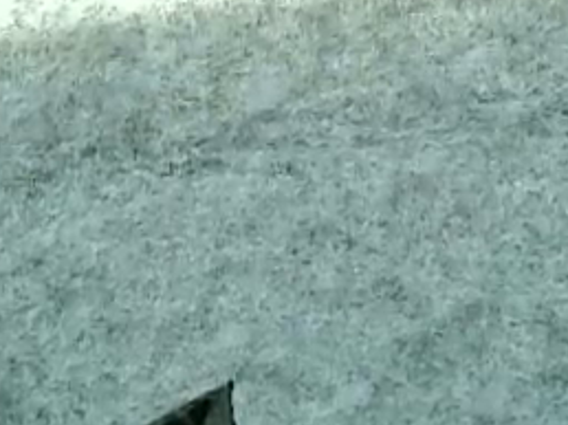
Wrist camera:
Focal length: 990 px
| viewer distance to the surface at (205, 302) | 0.184 m |
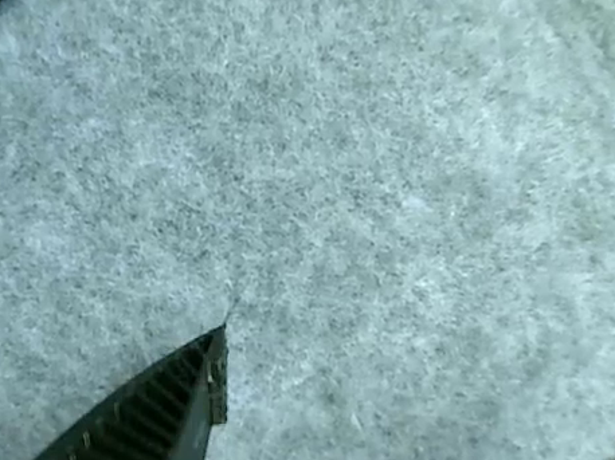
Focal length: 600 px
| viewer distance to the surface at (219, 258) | 0.123 m |
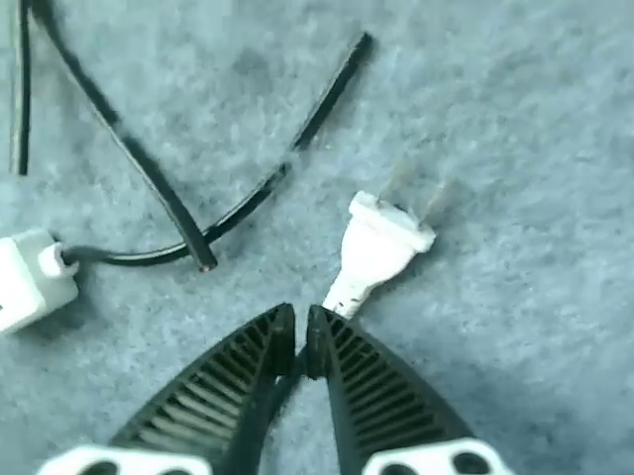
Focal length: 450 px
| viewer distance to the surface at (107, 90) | 0.137 m |
